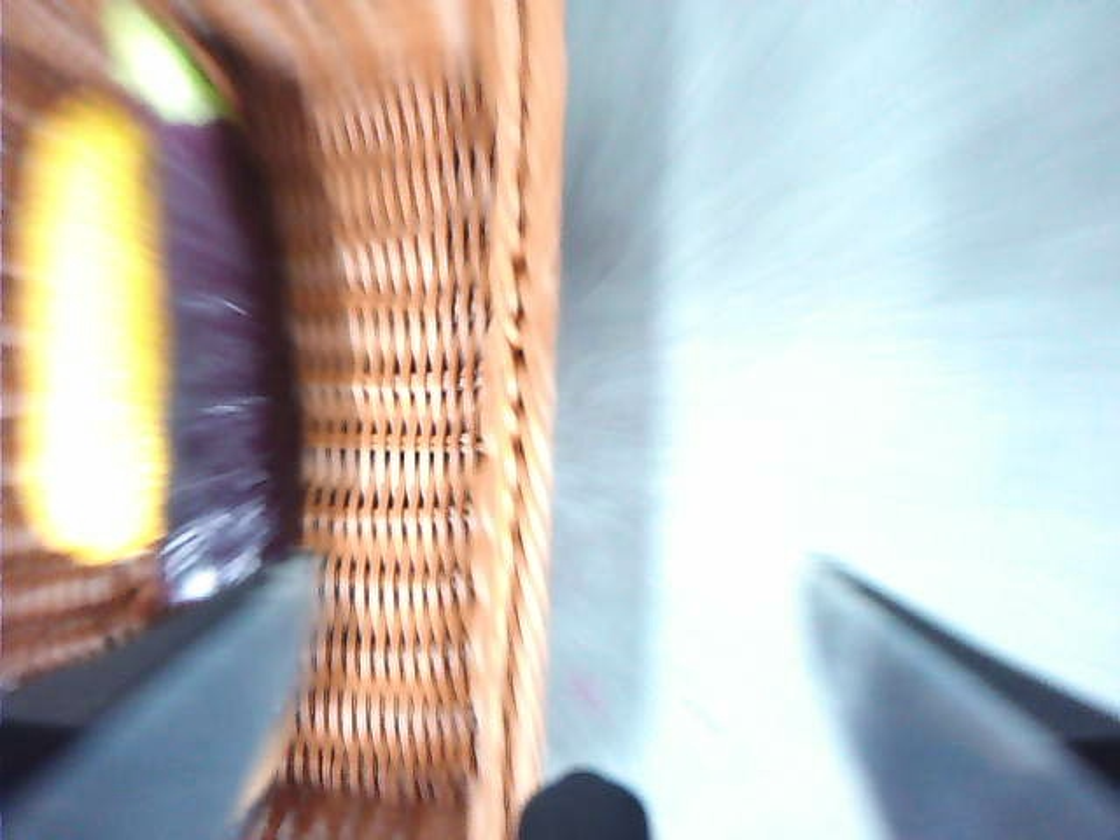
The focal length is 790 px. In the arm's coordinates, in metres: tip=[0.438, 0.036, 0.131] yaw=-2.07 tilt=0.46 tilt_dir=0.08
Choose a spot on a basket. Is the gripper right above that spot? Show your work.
Basket: pixel (406, 118)
Where the gripper would land: (668, 506)
Error right in the image ≈ -0.076 m
Error up in the image ≈ 0.116 m
Image right, in the arm's axes = (cos(yaw), sin(yaw)) = (cos(-2.07), sin(-2.07)) = (-0.479, -0.878)
Image up, in the arm's axes = (-sin(yaw), cos(yaw)) = (0.878, -0.479)
Move = error right × image right + error up × image up = -0.076 × (-0.479, -0.878) + 0.116 × (0.878, -0.479) = (0.138, 0.011) m
Target = tip + move = (0.438, 0.036) + (0.138, 0.011) = (0.576, 0.047) m
Distance to move = √(0.138² + 0.011²) = 0.138 m
Lined up (within 0.02 m)? 0.138 ≥ 0.02, so no
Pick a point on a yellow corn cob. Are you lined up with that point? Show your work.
Yellow corn cob: pixel (91, 433)
Where the gripper would land: (668, 506)
Error right in the image ≈ -0.157 m
Error up in the image ≈ 0.020 m
Image right, in the arm's axes = (cos(yaw), sin(yaw)) = (cos(-2.07), sin(-2.07)) = (-0.479, -0.878)
Image up, in the arm's axes = (-sin(yaw), cos(yaw)) = (0.878, -0.479)
Move = error right × image right + error up × image up = -0.157 × (-0.479, -0.878) + 0.020 × (0.878, -0.479) = (0.093, 0.128) m
Target = tip + move = (0.438, 0.036) + (0.093, 0.128) = (0.531, 0.164) m
Distance to move = √(0.093² + 0.128²) = 0.158 m
Lined up (within 0.02 m)? 0.158 ≥ 0.02, so no
